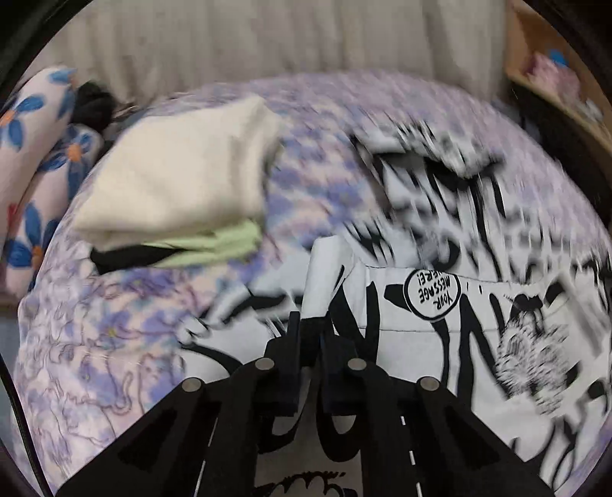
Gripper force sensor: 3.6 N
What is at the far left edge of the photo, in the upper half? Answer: It looks like pillows in white fabric with a blue floral print.
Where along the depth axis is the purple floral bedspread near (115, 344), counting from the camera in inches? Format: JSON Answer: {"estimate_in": 6.9}
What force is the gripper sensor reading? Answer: 3.6 N
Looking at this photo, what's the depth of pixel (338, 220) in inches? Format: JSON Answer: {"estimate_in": 10.1}
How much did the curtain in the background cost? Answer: I can't tell what the curtain cost from a photo.
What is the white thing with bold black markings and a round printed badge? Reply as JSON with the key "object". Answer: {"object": "piece of printed fabric, possibly a garment"}
